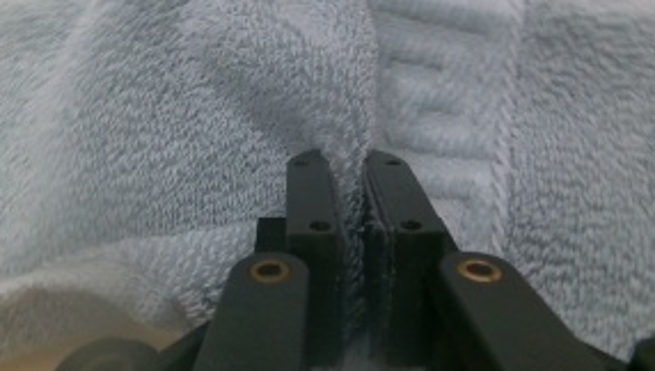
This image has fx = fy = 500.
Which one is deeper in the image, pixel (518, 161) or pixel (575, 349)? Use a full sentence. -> Between pixel (575, 349) and pixel (518, 161), the one lying at greater depth is pixel (518, 161).
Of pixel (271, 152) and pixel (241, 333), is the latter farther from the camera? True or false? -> False
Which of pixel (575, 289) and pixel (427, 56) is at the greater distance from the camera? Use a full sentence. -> Seen from the camera, of pixel (575, 289) and pixel (427, 56) the further one is pixel (427, 56).
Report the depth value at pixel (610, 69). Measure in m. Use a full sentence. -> The picture puts pixel (610, 69) at a depth of 0.139 m.
